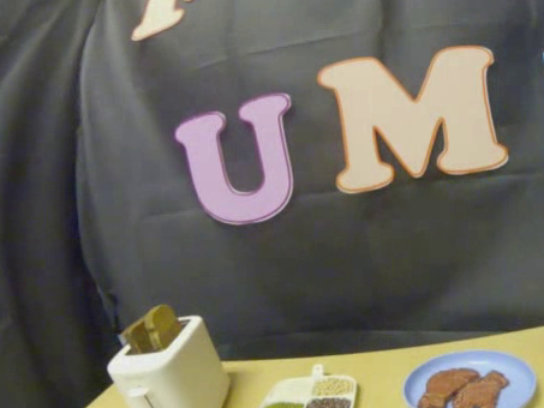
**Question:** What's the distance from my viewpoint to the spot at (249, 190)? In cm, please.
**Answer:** 89.4

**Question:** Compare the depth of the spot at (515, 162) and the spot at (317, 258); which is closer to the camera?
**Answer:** spot at (515, 162)

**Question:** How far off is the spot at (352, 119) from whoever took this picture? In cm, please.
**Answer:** 79.4

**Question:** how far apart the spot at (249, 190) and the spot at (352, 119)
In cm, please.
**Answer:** 28.3

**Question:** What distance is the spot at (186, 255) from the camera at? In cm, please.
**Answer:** 97.3

